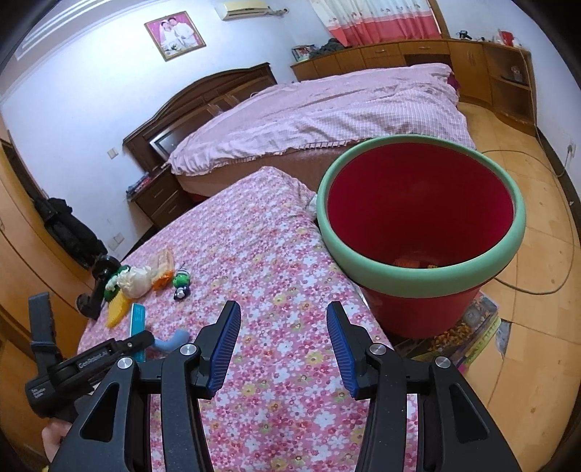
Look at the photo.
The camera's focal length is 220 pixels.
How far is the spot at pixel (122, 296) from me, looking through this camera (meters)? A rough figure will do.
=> 0.32 m
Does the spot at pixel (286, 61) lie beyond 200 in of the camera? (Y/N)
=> N
